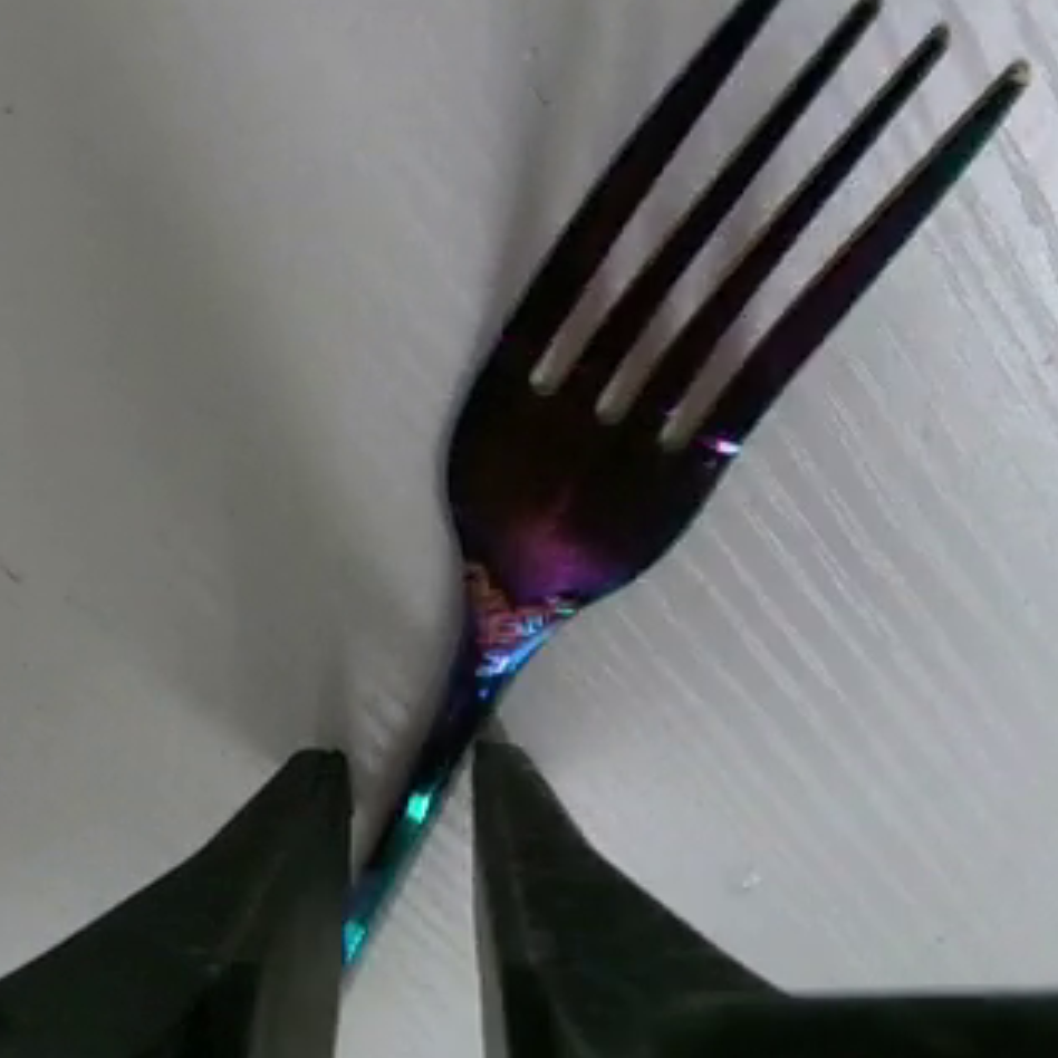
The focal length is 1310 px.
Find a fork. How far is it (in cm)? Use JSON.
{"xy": [570, 500], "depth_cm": 12.4}
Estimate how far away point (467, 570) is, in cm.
13.0
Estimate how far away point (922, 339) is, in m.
0.12
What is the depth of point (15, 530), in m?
0.13
